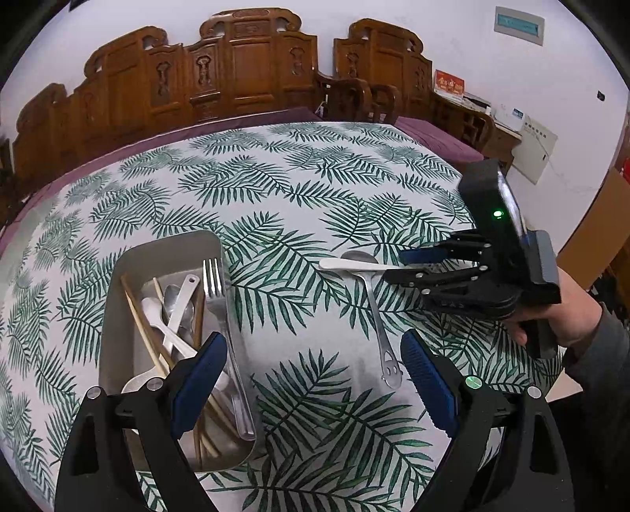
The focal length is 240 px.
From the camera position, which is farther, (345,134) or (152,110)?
(152,110)

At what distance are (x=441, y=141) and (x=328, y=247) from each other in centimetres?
104.2

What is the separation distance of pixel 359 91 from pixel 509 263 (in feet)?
2.69

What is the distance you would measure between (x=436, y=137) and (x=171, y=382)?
131.1 centimetres

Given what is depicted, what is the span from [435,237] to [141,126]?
1385mm

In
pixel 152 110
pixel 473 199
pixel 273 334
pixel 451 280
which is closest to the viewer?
pixel 473 199

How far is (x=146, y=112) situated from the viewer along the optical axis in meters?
0.83

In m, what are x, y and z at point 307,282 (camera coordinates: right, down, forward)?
(-0.008, 0.015, 0.258)

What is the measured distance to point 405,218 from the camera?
344 millimetres

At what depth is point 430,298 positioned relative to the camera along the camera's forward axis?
0.612 feet

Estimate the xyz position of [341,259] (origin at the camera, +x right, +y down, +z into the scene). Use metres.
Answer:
(0.030, -0.010, 0.273)

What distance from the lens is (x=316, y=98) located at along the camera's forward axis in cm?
105.8

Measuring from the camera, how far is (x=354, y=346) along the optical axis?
214 mm

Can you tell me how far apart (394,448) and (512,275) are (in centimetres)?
16.7

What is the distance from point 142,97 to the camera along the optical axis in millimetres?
769

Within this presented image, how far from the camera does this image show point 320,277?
0.26 m

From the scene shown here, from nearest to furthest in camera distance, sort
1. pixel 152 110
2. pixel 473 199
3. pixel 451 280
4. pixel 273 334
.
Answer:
pixel 473 199 → pixel 451 280 → pixel 273 334 → pixel 152 110

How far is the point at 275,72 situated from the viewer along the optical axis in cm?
94.5

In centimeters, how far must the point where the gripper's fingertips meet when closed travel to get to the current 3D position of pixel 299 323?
9.8

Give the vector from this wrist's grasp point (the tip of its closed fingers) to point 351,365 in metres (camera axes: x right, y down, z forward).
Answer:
(0.033, 0.052, 0.072)

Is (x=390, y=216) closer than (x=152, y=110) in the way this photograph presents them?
Yes

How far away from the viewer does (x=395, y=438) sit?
0.519 feet

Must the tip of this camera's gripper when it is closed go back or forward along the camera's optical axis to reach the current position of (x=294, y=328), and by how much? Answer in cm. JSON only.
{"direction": "forward", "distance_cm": 9.2}

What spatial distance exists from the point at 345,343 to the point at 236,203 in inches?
10.04

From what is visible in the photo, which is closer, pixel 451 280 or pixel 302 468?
pixel 302 468

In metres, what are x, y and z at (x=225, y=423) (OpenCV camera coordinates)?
(-0.071, 0.125, 0.156)

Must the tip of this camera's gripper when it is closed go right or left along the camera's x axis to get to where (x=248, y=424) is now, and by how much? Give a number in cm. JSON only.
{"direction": "left", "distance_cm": 5.3}
